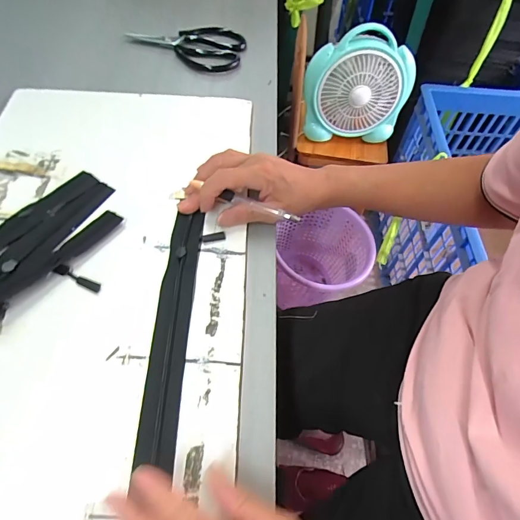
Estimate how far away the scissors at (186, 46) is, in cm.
58.5
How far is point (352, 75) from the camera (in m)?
0.835
